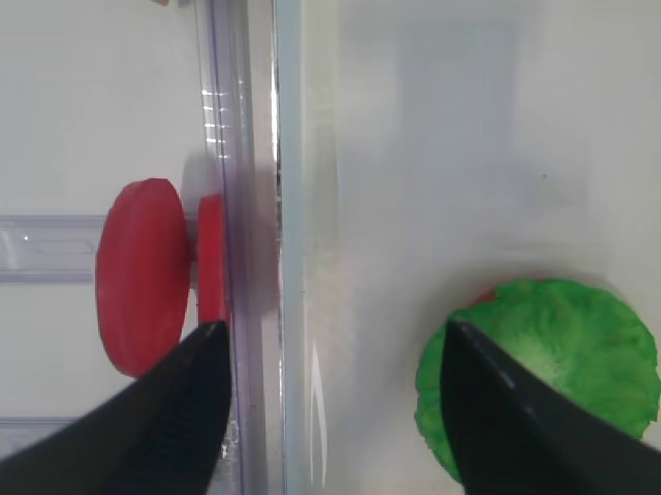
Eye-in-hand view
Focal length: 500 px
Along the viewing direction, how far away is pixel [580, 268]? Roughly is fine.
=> approx. 25 centimeters
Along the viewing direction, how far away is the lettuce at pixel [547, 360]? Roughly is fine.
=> approx. 24 centimeters
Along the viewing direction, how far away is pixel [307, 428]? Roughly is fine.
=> approx. 28 centimeters
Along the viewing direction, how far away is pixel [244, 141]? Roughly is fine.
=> approx. 23 centimeters
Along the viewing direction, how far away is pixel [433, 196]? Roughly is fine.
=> approx. 24 centimeters
